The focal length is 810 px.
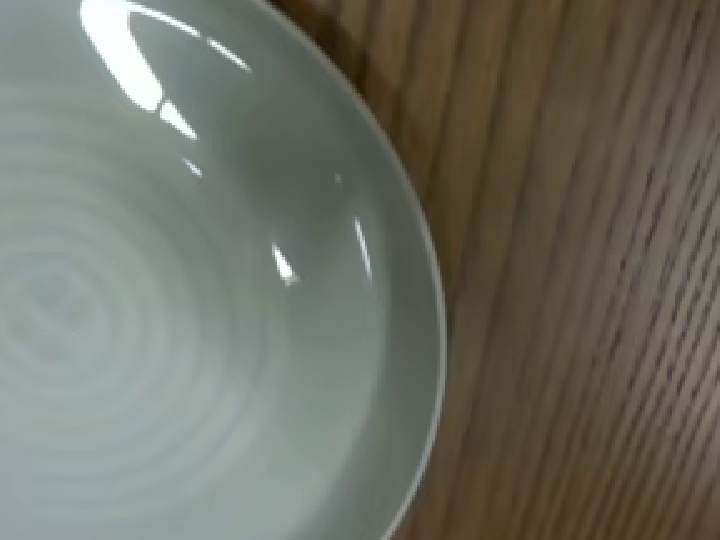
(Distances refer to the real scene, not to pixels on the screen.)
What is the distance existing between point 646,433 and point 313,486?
0.275ft

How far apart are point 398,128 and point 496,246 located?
36 millimetres

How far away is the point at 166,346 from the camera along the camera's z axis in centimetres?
19.8

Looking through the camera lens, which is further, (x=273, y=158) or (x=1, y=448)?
(x=1, y=448)

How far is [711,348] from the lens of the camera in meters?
0.195

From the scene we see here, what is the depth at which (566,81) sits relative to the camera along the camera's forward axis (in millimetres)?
176

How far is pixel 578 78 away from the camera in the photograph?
176mm

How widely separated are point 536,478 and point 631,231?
6.7cm

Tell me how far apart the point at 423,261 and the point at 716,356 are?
0.245ft

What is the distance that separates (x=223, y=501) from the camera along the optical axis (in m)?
0.212

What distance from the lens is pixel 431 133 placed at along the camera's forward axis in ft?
0.594

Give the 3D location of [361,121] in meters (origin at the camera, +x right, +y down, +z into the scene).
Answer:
(0.000, -0.033, 0.176)

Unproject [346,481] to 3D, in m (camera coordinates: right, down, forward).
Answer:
(-0.004, 0.053, 0.208)

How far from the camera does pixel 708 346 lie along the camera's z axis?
19.5cm

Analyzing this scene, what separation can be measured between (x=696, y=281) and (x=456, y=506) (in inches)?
3.21

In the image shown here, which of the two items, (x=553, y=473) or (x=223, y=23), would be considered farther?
(x=553, y=473)

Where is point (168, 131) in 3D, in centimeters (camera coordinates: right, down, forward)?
(-4.3, -3.1, 18.0)

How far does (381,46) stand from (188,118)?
0.150 ft

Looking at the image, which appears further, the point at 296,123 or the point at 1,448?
the point at 1,448

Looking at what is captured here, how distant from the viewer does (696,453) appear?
205mm

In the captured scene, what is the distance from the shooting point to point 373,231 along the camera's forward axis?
0.613ft
